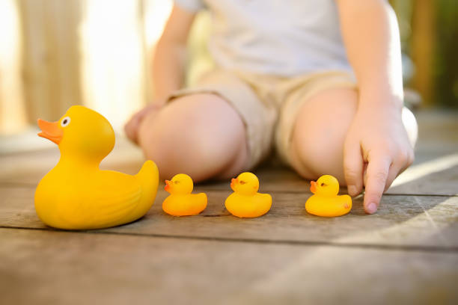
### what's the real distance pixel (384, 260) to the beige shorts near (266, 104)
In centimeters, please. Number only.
32.9

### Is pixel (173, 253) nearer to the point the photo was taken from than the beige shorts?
Yes.

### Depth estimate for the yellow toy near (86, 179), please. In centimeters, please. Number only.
52.9

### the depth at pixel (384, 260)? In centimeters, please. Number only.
46.9

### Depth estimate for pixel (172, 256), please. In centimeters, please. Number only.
48.4

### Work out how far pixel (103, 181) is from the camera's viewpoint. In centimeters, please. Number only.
53.2

